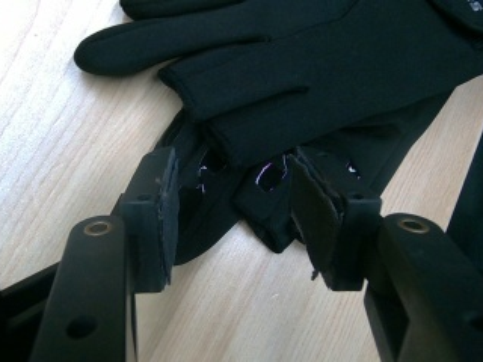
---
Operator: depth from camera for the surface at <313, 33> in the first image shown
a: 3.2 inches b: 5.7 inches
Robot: b
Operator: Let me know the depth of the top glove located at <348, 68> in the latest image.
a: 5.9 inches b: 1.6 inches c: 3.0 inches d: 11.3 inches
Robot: a
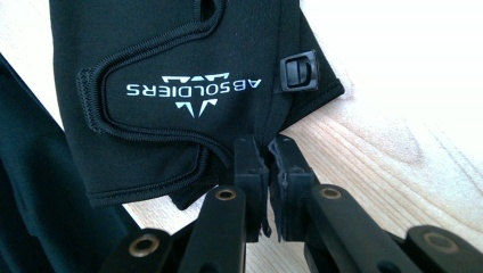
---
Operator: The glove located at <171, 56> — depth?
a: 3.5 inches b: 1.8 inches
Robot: a
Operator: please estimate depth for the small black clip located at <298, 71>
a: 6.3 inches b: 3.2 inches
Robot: b
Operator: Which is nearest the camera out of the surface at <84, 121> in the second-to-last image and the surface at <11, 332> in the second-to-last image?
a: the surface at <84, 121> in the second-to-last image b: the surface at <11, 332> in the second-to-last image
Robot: b
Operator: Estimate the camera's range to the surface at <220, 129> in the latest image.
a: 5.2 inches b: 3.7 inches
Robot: b
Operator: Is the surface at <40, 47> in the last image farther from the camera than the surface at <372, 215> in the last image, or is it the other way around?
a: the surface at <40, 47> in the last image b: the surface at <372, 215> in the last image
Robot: a
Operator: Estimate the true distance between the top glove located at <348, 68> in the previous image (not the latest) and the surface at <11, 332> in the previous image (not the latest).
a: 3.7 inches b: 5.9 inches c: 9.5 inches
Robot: b
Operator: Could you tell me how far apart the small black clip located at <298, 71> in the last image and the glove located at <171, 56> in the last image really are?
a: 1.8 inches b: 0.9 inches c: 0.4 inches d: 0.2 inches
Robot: a
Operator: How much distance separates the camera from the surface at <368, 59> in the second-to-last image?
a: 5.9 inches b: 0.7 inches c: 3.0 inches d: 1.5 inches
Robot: a
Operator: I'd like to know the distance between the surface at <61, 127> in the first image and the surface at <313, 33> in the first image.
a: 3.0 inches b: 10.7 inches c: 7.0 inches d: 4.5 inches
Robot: d
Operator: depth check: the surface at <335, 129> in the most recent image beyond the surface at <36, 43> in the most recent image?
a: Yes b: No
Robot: b
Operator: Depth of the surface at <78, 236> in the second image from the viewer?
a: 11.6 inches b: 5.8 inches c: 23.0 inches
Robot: b
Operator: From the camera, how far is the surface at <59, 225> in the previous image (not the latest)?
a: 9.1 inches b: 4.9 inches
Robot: b
